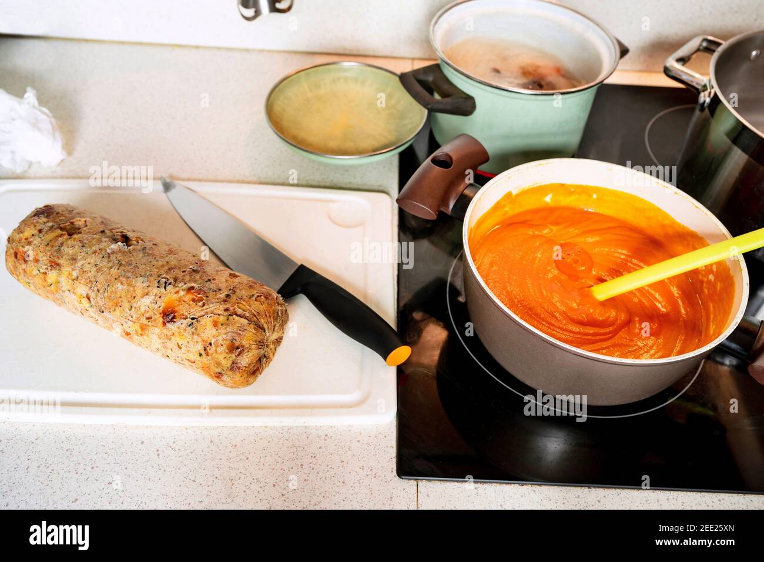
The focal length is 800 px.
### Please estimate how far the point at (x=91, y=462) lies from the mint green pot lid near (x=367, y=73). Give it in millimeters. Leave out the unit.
581

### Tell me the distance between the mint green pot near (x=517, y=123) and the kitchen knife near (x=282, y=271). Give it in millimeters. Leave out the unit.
301

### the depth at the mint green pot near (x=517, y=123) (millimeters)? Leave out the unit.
872

